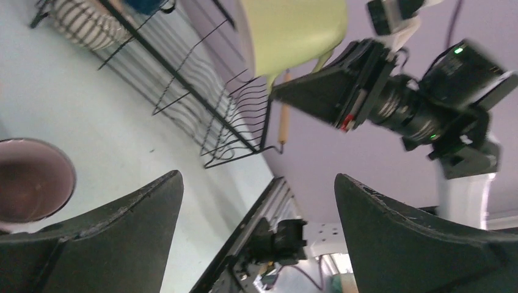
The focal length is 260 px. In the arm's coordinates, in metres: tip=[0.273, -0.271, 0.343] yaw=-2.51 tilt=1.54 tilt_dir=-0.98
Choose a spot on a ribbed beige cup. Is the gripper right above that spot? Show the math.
Ribbed beige cup: at (82, 18)
Going straight down, the gripper lands at: (35, 265)
Gap right in the picture: about -0.107 m (measured parallel to the ground, though from here the point appears right of the landing spot)
Gap up in the picture: about 0.316 m
Picture right, in the arm's axes = (cos(yaw), sin(yaw)) = (cos(-2.51), sin(-2.51)) = (-0.807, -0.590)
Picture up, in the arm's axes = (-sin(yaw), cos(yaw)) = (0.590, -0.807)
Move = gap right * picture right + gap up * picture up = -0.107 * (-0.807, -0.590) + 0.316 * (0.590, -0.807) = (0.273, -0.192) m
Target = tip + move = (0.273, -0.271) + (0.273, -0.192) = (0.546, -0.463) m
Length of the move = sqrt(0.273^2 + (-0.192)^2) = 0.334 m
Lined up (within 0.02 m)? 0.334 >= 0.02, so no
